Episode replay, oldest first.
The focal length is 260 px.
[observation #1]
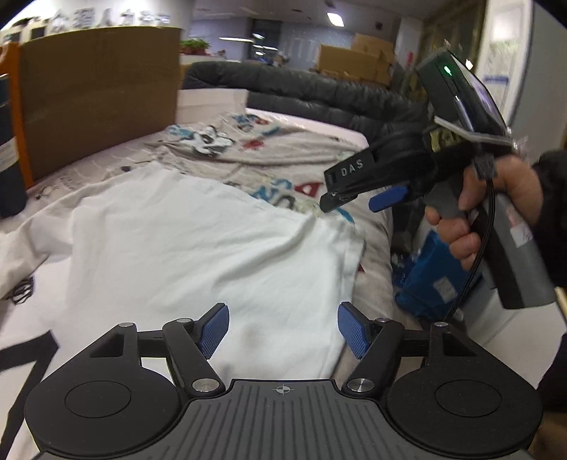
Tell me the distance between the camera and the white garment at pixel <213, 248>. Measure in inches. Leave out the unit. 10
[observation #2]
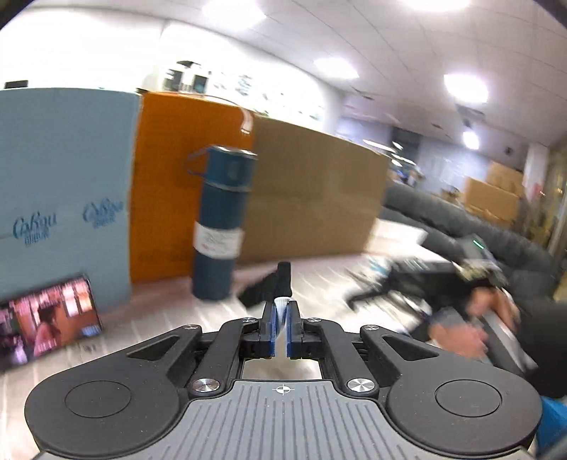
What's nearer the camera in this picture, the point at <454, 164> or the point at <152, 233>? point at <152, 233>
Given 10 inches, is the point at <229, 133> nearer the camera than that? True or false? False.
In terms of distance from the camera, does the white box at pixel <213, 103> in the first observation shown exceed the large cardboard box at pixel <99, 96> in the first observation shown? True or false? True.
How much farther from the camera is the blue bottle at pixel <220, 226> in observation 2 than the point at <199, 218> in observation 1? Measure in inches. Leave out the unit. 3
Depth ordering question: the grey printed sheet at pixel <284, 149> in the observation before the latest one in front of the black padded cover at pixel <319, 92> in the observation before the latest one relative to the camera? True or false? True.
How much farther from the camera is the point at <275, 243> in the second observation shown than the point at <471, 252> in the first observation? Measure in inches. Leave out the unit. 17
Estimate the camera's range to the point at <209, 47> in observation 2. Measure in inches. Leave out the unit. 128
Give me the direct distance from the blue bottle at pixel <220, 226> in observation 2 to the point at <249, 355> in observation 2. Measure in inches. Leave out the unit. 12
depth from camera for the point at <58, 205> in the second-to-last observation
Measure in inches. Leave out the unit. 9
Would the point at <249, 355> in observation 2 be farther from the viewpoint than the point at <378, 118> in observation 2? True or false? False.
